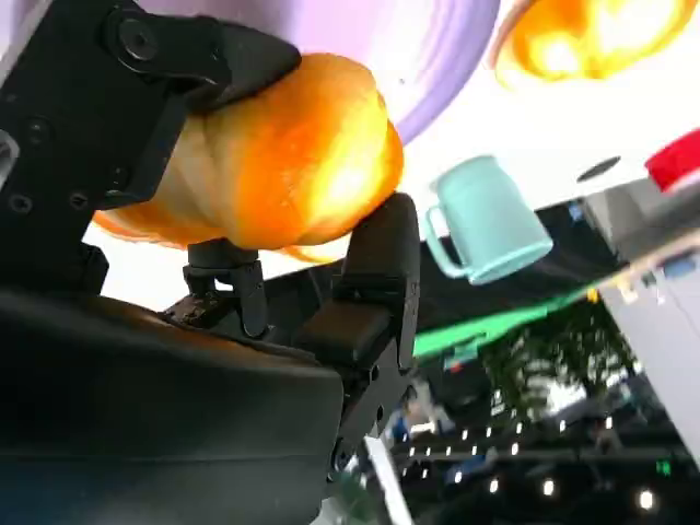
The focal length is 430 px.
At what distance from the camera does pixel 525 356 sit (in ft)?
12.948

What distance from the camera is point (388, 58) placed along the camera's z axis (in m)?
0.218

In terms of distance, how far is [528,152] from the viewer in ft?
1.349

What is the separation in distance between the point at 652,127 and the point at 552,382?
3967 millimetres

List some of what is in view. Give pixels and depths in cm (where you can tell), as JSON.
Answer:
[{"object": "roll", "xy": [287, 164]}, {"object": "plate", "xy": [421, 45], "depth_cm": 21.5}]

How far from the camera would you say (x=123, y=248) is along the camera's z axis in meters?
0.308

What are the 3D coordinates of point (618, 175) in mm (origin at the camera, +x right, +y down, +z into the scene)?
(376, -127, 596)

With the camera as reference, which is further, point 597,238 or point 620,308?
point 620,308

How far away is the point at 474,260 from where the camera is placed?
0.372 m

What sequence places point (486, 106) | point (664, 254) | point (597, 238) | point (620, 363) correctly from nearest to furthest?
point (486, 106) < point (597, 238) < point (664, 254) < point (620, 363)

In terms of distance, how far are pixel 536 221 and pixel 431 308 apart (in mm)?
488

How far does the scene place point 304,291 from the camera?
81.7cm

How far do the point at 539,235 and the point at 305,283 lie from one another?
524 mm

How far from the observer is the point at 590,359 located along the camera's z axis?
3792mm

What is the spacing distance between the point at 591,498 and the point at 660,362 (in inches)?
108.34

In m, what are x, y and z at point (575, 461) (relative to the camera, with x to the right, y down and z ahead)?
(2.203, 1.910, 4.152)

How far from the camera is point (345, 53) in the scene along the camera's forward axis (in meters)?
0.207

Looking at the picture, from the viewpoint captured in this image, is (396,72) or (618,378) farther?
(618,378)
